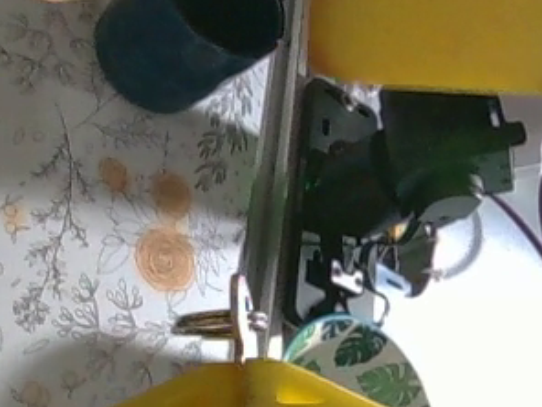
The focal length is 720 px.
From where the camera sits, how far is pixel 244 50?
422 millimetres

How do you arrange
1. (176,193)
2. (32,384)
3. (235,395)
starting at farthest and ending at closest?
(176,193) > (32,384) > (235,395)

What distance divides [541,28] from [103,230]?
1.093ft

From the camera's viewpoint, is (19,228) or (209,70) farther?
(209,70)

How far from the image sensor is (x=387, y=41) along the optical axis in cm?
7.9

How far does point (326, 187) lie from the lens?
0.470m

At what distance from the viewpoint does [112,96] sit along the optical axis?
0.426 meters

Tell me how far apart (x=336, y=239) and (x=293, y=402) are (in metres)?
0.394

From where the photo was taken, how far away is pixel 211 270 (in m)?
0.429

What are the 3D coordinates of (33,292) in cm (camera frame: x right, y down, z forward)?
(-11.8, 4.4, 35.3)

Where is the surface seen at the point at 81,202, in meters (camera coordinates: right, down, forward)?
(-0.104, -0.001, 0.387)

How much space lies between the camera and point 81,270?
0.374 m

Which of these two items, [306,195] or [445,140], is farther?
[306,195]

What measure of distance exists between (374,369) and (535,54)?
36.5 cm

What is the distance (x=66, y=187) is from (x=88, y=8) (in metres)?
0.127

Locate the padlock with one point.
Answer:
(209,325)

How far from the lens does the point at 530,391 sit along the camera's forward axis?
0.596 meters

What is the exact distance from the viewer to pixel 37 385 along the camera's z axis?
1.112 feet
